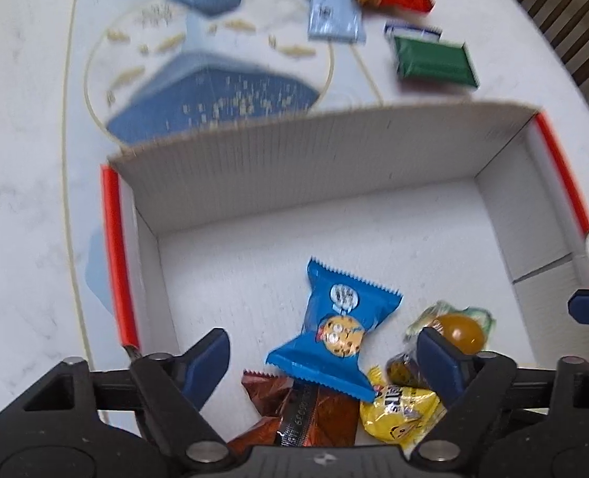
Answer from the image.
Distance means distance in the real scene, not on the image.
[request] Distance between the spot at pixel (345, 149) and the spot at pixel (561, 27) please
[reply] roughly 1029mm
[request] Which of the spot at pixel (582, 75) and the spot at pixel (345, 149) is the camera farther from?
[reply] the spot at pixel (582, 75)
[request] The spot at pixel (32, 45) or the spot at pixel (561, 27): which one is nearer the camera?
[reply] the spot at pixel (32, 45)
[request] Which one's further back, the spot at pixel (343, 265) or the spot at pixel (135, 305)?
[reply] the spot at pixel (343, 265)
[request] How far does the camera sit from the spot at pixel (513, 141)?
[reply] roughly 262mm
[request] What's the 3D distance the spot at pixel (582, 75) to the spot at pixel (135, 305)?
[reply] roughly 1150mm
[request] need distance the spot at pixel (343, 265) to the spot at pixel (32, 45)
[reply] roughly 424mm
